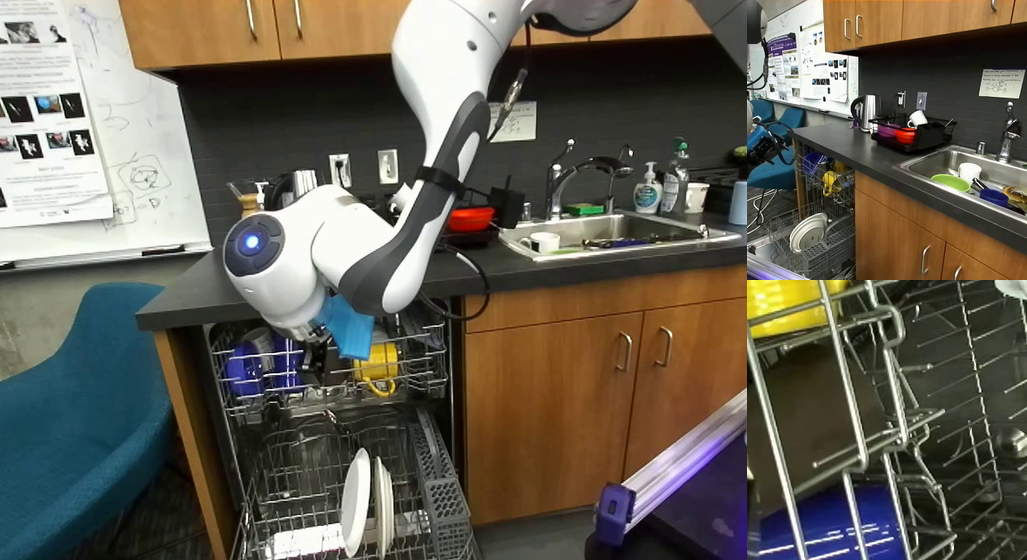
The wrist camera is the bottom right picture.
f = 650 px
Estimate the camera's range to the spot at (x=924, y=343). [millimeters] 873 millimeters
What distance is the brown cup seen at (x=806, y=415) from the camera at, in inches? 14.8 inches
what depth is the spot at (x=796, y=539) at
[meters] 0.323 meters
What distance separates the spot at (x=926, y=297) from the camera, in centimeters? 86.3 centimeters
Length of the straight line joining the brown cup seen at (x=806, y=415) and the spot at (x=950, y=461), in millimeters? 552 millimeters
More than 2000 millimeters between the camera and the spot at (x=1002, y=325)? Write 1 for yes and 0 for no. 0
